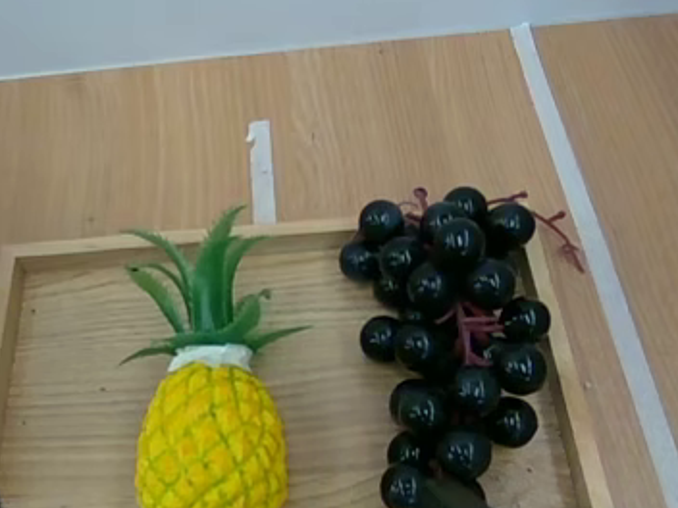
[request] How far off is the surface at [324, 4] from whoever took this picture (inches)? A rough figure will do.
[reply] Looks like 18 in.
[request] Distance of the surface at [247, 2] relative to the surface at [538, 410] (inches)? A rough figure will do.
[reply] Roughly 11 in.
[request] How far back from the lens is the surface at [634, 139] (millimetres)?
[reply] Roughly 420 mm.
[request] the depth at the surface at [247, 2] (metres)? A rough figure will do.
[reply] Around 0.44 m.
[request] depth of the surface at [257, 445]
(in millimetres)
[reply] It's roughly 264 mm from the lens.
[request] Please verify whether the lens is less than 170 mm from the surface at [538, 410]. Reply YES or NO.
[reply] NO
